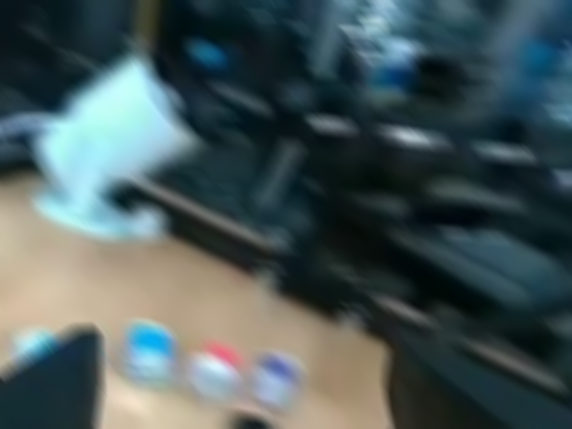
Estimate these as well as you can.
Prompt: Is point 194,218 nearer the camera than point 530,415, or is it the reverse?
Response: Point 530,415.

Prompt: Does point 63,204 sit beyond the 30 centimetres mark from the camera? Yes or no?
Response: Yes.

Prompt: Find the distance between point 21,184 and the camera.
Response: Around 71.6 centimetres.

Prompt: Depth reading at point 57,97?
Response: Around 217.2 centimetres.

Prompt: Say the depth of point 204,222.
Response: Around 83.1 centimetres.

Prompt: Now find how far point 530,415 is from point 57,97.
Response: Around 228.8 centimetres.

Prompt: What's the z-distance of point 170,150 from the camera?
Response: Around 65.7 centimetres.

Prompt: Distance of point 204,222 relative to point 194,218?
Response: Around 1.4 centimetres.

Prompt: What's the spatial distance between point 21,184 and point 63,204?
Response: Around 8.5 centimetres.

